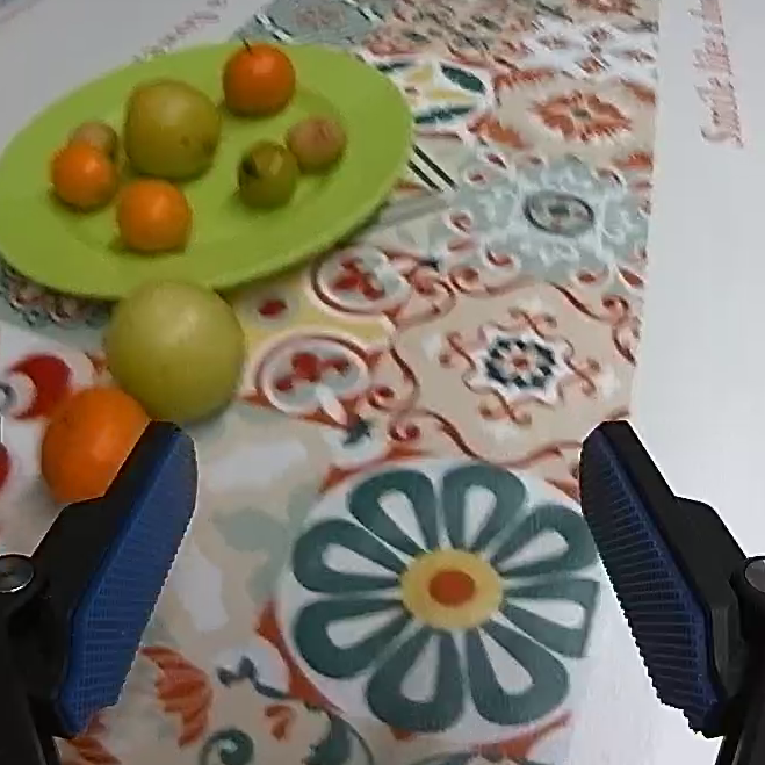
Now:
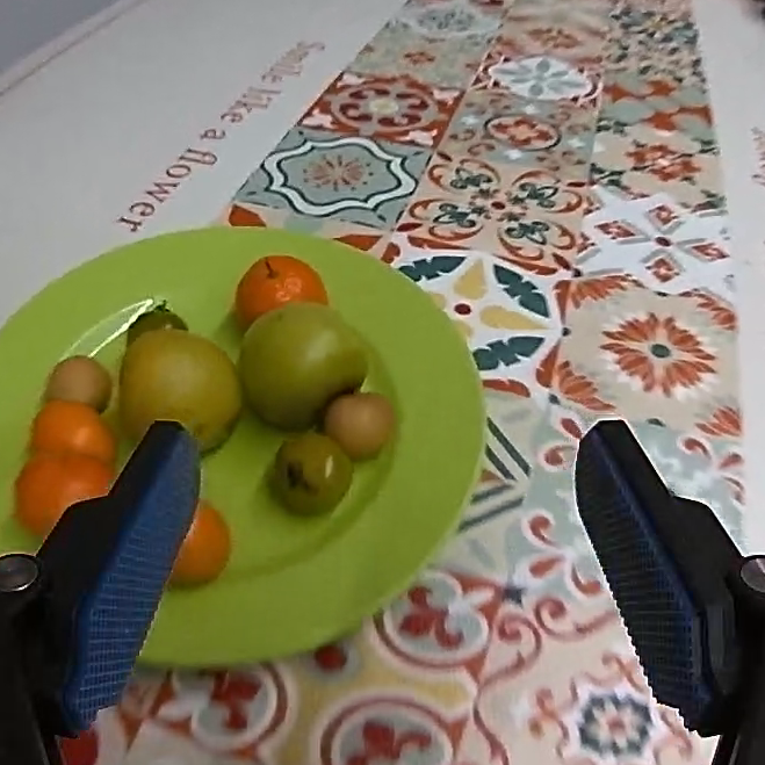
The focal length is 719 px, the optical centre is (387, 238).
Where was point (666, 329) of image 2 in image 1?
[589, 101]
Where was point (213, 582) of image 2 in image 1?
[181, 251]
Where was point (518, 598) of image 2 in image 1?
[435, 266]
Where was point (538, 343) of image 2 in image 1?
[472, 108]
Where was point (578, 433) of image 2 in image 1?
[502, 167]
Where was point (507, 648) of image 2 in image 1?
[424, 301]
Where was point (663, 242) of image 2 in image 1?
[595, 49]
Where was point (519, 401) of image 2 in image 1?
[451, 143]
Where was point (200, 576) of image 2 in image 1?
[169, 240]
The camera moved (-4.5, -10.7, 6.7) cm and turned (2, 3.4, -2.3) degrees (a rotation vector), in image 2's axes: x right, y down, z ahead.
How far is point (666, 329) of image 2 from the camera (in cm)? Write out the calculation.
Same point in image 1: (589, 101)
Lens distortion: too large to triangulate
Estimated depth: about 33.9 cm
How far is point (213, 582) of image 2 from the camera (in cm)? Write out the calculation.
Same point in image 1: (181, 251)
Lens distortion: too large to triangulate
Estimated depth: about 22.3 cm
